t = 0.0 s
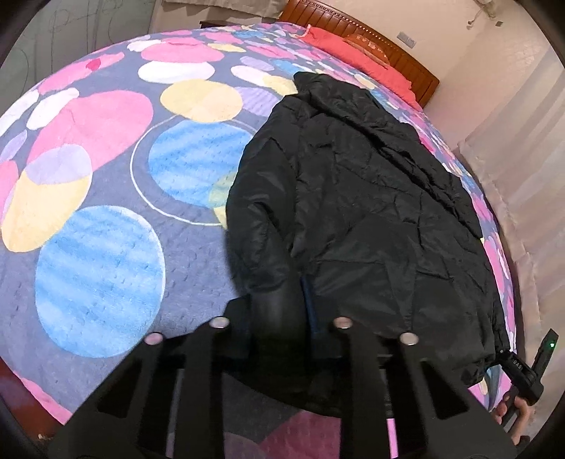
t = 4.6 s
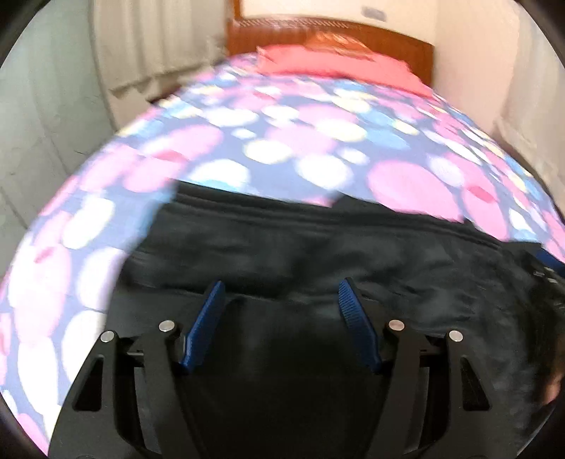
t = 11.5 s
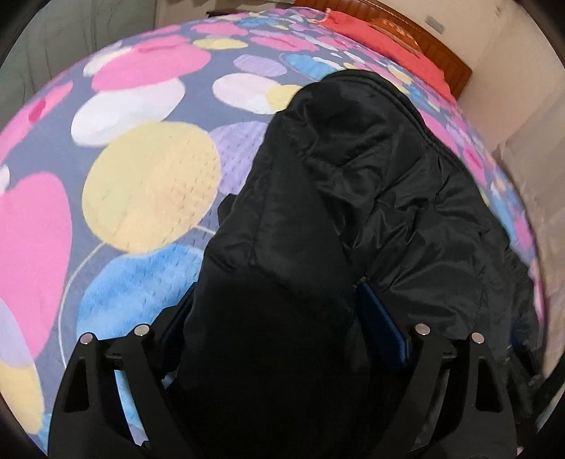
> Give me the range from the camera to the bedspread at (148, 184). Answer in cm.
12.2 centimetres.
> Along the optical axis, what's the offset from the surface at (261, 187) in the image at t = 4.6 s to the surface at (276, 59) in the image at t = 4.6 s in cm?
63.4 centimetres.
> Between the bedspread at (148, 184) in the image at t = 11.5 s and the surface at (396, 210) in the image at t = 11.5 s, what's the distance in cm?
16.2 centimetres.
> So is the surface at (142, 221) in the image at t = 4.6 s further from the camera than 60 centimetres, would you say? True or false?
False.
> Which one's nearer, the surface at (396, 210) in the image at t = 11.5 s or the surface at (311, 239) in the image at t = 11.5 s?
The surface at (311, 239) in the image at t = 11.5 s.
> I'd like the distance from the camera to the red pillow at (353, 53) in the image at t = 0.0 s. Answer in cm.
101.8 centimetres.
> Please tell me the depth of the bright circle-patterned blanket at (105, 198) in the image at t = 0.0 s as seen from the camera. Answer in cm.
12.2 centimetres.
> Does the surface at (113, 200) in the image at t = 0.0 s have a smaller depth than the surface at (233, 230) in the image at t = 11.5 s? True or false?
False.
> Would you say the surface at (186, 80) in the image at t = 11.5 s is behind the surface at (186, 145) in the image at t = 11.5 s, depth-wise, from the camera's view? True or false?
True.
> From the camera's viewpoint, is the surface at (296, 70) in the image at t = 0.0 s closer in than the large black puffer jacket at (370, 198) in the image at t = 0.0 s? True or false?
False.
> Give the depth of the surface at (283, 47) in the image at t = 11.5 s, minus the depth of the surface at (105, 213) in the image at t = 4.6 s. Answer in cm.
8.1 centimetres.
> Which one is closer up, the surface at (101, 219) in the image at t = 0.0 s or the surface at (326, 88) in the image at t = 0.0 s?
The surface at (101, 219) in the image at t = 0.0 s.
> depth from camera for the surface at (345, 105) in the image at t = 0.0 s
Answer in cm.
30.4 centimetres.
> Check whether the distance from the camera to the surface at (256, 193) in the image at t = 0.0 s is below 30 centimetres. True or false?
True.
